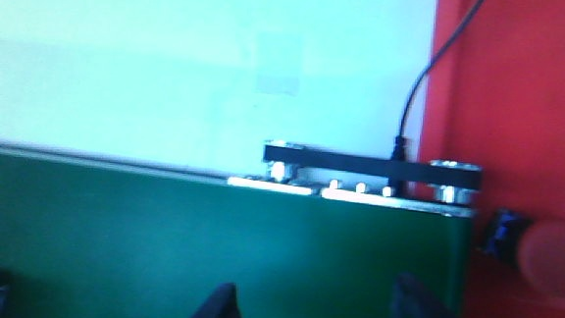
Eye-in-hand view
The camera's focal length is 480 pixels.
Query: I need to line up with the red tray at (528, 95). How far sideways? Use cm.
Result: right 13.6 cm
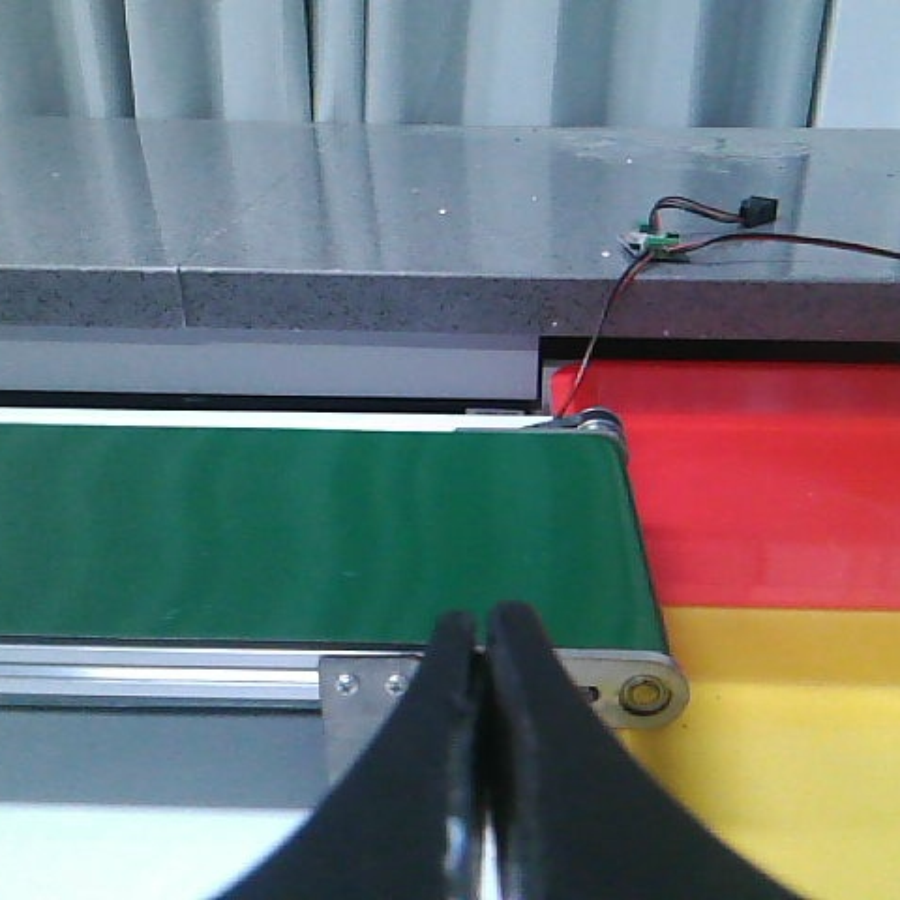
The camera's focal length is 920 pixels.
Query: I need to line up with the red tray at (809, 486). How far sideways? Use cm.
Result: right 18.5 cm
